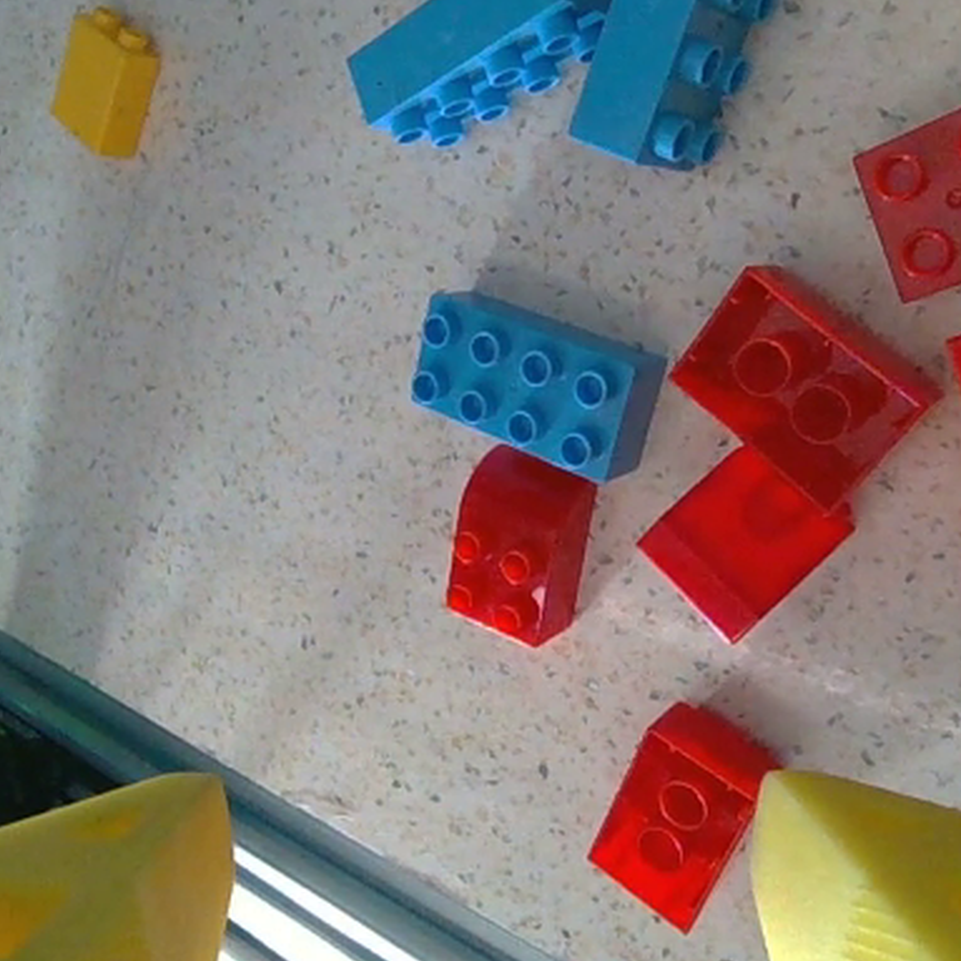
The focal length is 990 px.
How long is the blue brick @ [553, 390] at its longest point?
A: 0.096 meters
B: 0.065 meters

B

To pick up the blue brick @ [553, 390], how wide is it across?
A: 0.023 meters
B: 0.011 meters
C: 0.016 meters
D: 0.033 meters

D

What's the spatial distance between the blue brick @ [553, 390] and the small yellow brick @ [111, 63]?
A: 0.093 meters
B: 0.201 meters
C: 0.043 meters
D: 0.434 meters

B

